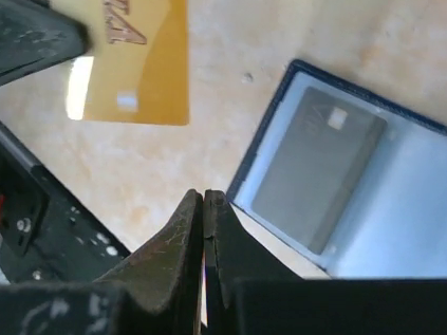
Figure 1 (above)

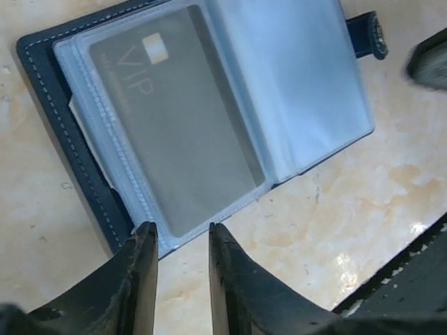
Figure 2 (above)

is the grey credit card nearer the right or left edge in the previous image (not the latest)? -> right
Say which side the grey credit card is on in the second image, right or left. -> left
